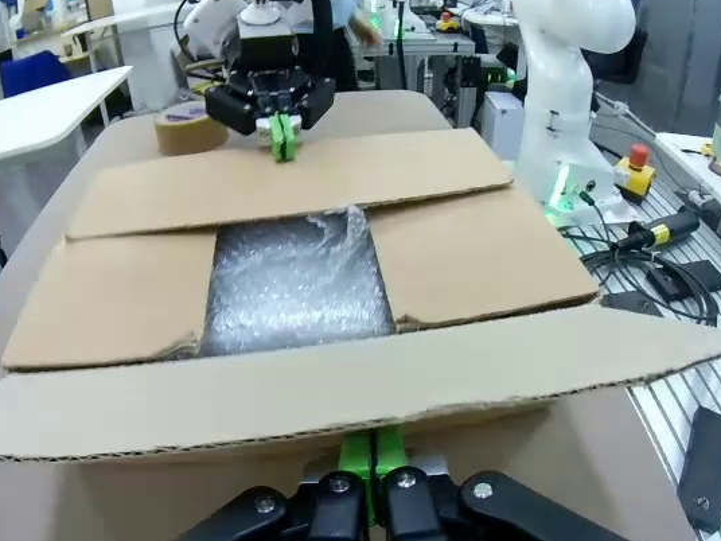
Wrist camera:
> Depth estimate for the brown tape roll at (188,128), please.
646mm from the camera.
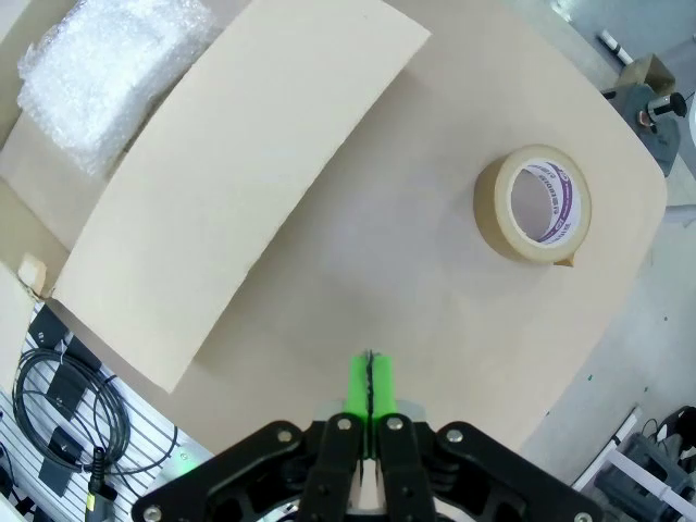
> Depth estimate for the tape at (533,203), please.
368mm from the camera.
